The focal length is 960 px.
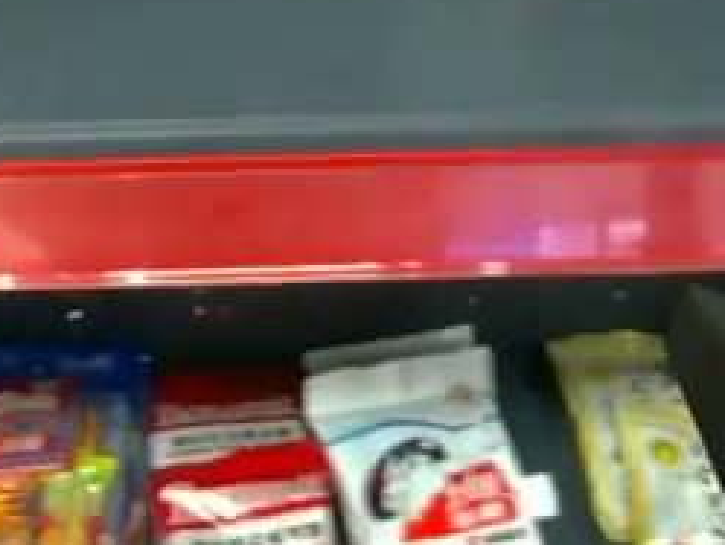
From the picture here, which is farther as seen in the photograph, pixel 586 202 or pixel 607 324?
pixel 607 324

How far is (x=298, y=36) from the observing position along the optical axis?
1.140ft

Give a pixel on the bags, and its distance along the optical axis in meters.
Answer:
[411,517], 0.633 meters

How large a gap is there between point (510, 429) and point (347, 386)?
14.8cm

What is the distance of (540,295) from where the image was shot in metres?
0.786

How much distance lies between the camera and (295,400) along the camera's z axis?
0.717 meters

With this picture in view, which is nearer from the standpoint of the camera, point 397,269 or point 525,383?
point 397,269

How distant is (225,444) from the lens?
2.207ft

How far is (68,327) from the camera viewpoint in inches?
28.32

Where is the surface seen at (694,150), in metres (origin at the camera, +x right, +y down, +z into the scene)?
(0.101, -0.037, 0.316)

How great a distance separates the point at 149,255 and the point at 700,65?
197 millimetres

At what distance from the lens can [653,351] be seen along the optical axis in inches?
31.70

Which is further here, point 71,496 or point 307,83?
point 71,496

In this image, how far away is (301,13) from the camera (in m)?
0.362

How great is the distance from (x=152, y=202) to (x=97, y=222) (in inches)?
0.72

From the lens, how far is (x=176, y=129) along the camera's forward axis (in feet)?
0.957

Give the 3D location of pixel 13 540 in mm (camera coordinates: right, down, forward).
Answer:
(-227, 175, 591)

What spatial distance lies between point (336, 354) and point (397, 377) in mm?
63
